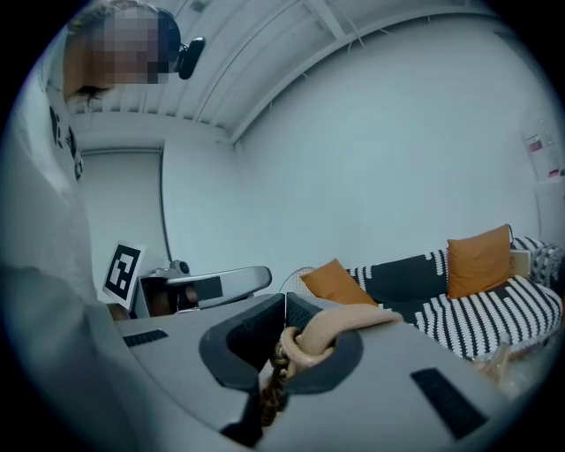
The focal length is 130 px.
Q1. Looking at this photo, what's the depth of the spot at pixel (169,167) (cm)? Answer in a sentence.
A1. In camera coordinates, the spot at pixel (169,167) has a depth of 118.1 centimeters.

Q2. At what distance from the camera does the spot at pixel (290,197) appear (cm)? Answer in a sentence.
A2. The camera sees the spot at pixel (290,197) at a depth of 149.5 centimeters.

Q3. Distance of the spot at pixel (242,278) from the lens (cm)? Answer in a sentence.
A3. Seen from the camera, the spot at pixel (242,278) lies at a depth of 13.0 centimeters.

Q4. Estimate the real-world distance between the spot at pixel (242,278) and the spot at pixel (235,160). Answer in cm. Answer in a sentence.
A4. The distance of the spot at pixel (242,278) from the spot at pixel (235,160) is about 223.2 centimeters.

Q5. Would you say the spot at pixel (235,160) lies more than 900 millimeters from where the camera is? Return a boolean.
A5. True

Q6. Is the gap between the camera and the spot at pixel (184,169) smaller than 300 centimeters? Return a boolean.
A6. True

